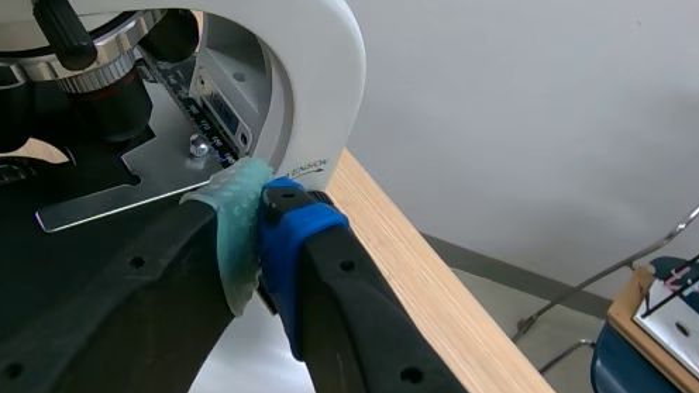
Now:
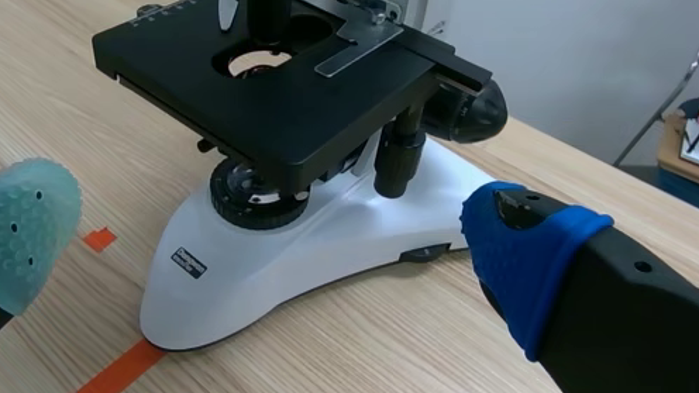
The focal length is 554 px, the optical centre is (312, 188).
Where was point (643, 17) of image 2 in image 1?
[650, 155]
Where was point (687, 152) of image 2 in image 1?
[641, 317]
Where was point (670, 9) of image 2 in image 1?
[679, 156]
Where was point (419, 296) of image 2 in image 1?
out of view
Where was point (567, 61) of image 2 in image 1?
[560, 172]
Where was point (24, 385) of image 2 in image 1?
out of view
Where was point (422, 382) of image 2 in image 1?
out of view
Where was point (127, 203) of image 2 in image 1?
out of view
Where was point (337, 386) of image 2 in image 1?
out of view
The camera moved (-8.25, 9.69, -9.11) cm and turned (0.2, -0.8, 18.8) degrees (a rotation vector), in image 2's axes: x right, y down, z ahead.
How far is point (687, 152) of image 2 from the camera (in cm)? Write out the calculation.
Same point in image 1: (641, 317)
Lens distortion: small
Without the rotation = (641, 317) rotated by (-0.2, 0.8, -18.8) degrees = (676, 205)
Parallax in y = 205 − 152 = 53 px
Pixels from centre = 205 − 188 = 17 px
Depth = (focal length × move down − pixels from centre × move ahead) / parallax = (554 × 9.69 − 17 × (-9.11)) / 53 = (5368.26 − (-154.87)) / 53 = 5523.13 / 53 = 104.2 cm
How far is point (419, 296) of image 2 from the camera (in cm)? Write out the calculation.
Same point in image 1: out of view, so can't triangulate
Estimated depth ≈ 41.4 cm
